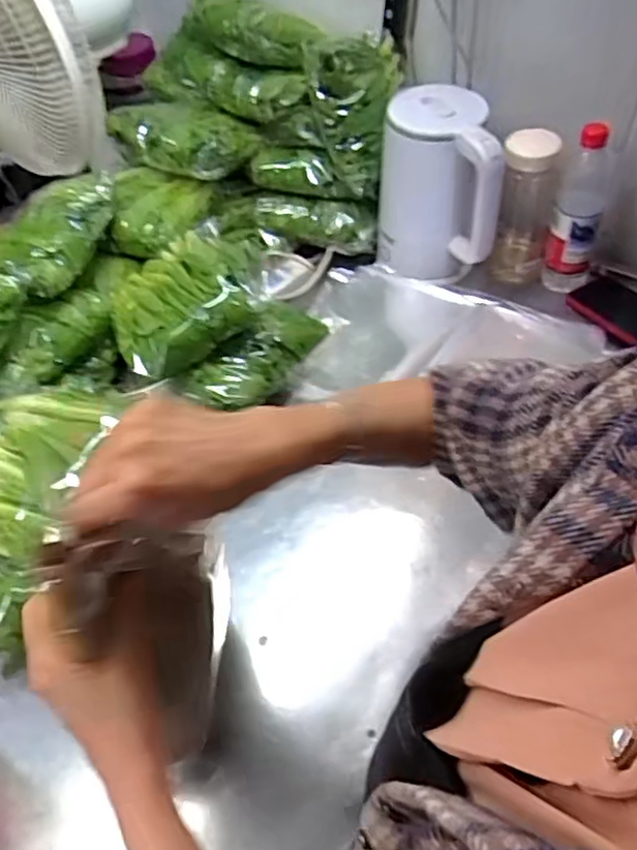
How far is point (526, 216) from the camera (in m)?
0.86
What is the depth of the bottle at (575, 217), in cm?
86.6
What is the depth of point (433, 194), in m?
0.84
